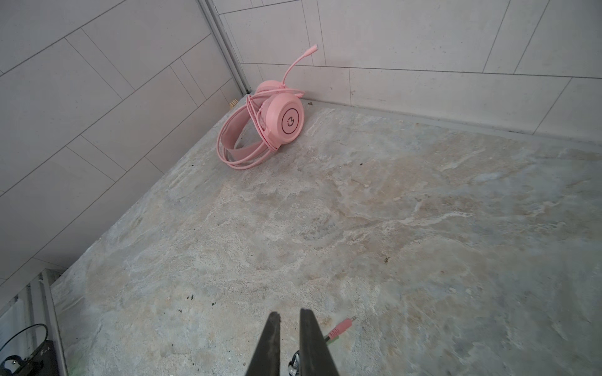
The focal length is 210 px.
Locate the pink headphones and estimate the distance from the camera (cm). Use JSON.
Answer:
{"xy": [283, 120], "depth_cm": 44.3}

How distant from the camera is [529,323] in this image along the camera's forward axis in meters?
0.22

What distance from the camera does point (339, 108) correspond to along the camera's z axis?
1.679ft

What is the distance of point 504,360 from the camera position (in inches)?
8.46

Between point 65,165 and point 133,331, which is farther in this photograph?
point 65,165

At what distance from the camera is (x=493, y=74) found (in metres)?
0.33

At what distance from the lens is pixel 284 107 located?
0.43 m

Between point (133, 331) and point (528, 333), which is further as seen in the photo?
point (133, 331)

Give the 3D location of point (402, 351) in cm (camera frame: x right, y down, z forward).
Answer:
(13.0, 16.0, 24.3)

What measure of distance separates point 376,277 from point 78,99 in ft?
2.28

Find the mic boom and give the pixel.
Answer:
[293,65]

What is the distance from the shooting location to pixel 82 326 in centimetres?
40.4

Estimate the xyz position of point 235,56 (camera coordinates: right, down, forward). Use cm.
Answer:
(-17.2, -43.0, 66.8)

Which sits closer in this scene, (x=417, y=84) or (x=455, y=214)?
(x=455, y=214)

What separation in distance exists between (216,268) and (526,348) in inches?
16.12

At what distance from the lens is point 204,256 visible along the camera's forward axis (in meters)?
0.40

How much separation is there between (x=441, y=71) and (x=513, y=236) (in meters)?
0.27

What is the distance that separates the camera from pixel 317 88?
0.56 meters

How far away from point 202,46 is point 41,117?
1.344 ft
